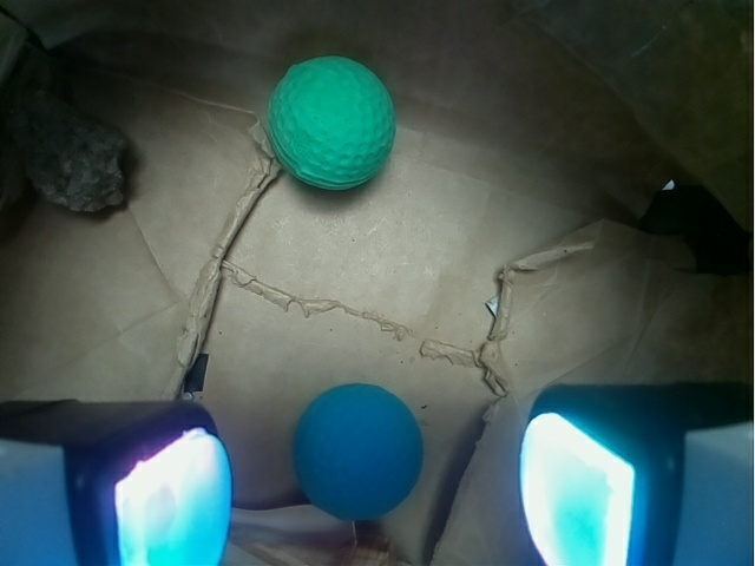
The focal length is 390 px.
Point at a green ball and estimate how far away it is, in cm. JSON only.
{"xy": [332, 114], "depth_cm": 10.9}
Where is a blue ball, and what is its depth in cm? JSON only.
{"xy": [358, 439], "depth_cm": 11.4}
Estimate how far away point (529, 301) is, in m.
0.145
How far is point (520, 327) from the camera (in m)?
0.145
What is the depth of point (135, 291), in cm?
13.7
